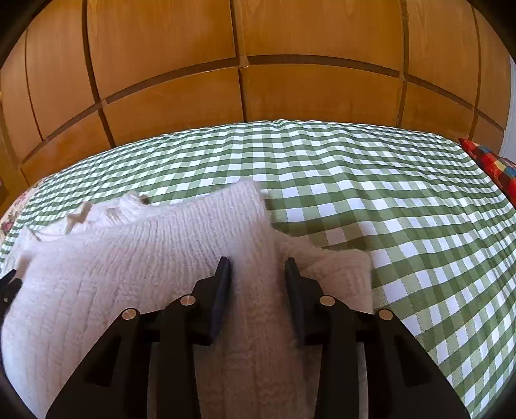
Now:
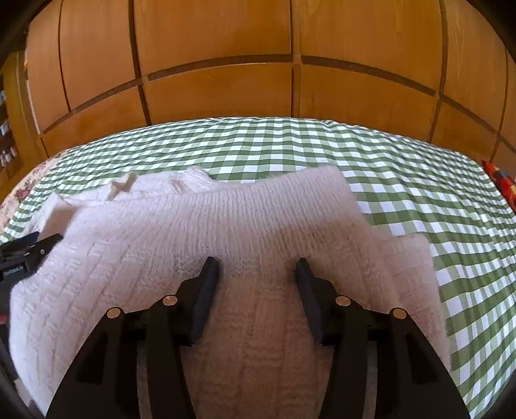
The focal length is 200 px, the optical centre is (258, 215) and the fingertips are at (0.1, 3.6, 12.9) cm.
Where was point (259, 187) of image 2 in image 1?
[179, 208]
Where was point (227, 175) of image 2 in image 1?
[161, 196]
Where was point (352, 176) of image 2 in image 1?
[289, 179]
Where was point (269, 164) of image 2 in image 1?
[200, 179]
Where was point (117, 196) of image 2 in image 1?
[74, 228]
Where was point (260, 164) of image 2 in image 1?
[193, 180]
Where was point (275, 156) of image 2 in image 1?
[210, 169]
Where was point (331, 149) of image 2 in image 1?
[274, 151]
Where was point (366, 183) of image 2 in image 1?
[304, 185]
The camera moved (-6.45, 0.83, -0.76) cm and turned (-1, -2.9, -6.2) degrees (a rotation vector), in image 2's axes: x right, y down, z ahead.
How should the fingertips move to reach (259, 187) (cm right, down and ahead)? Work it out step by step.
Same point in image 1: (179, 208)
Lens distortion: too large to triangulate
Depth by eye ≈ 16.1 cm
Right of the camera = (x - centre x) · depth / focal length = (259 - 258) · 16.1 / 200 = 0.1 cm
Down from the camera = (y - centre y) · depth / focal length = (187 - 215) · 16.1 / 200 = -2.3 cm
From the fingertips = (right, down, depth) - fingertips = (0.1, -2.3, 16.1) - (0.1, 3.6, 12.9) = (0.0, -5.9, 3.2) cm
If I closed now, would that point be between the fingertips? no
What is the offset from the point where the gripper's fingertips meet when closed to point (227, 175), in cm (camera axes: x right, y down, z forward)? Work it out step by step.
Same point in image 1: (161, 196)
Lens distortion: too large to triangulate
Depth by eye ≈ 22.9 cm
Right of the camera = (x - centre x) · depth / focal length = (227 - 258) · 22.9 / 200 = -3.5 cm
Down from the camera = (y - centre y) · depth / focal length = (175 - 215) · 22.9 / 200 = -4.6 cm
From the fingertips = (right, down, depth) - fingertips = (-3.5, -4.6, 22.9) - (0.1, 3.6, 12.9) = (-3.6, -8.2, 10.0) cm
If I closed now, would that point be between the fingertips? no
